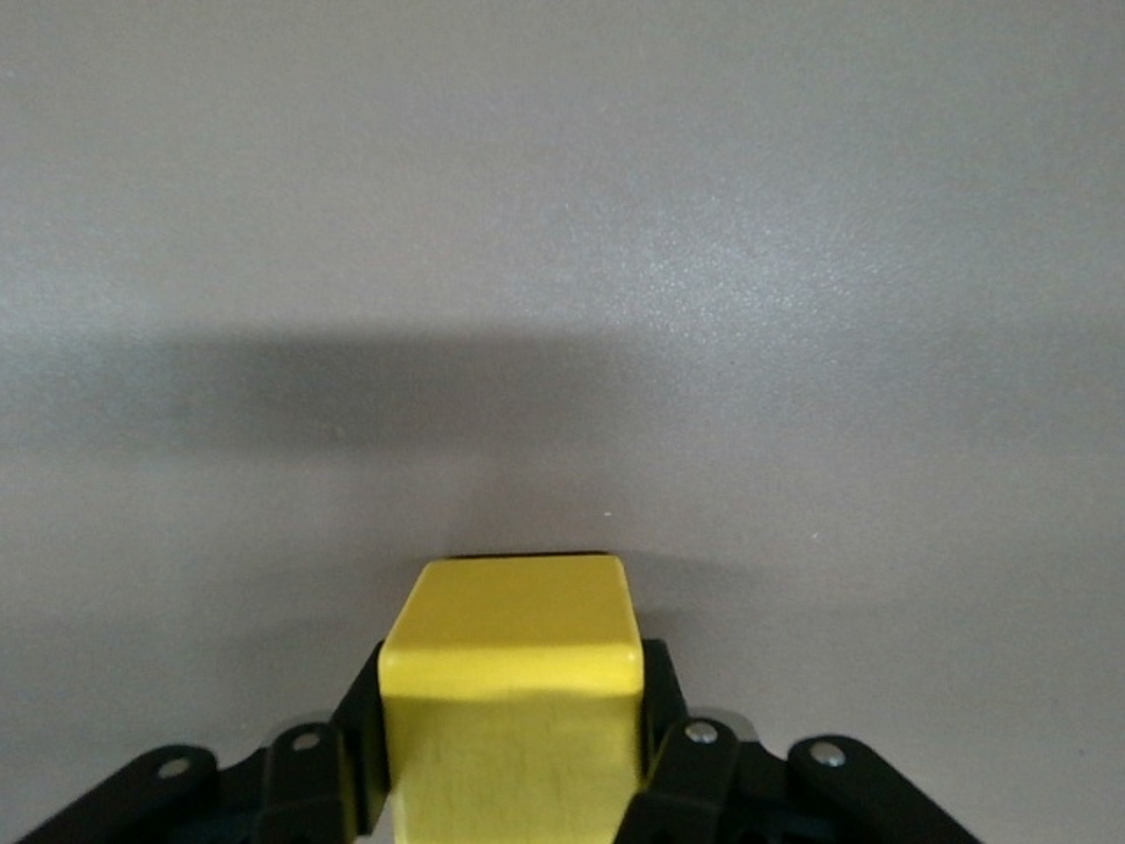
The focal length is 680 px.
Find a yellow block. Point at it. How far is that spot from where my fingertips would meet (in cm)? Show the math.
Where the fingertips would meet: pixel (522, 672), depth: about 16.4 cm
Yellow block: pixel (510, 660), depth: about 12.4 cm
Forward = object depth - fingertip depth = 12.4 - 16.4 = -4.0 cm
Right of the fingertips: about 0.1 cm
Down from the fingertips: about -1.7 cm
Distance = sqrt(forward^2 + right^2 + down^2) = sqrt((-4.0)^2 + 0.1^2 + (-1.7)^2) = 4.3 cm
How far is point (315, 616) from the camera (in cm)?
17.0
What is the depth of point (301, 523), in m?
0.167
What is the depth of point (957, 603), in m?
0.173
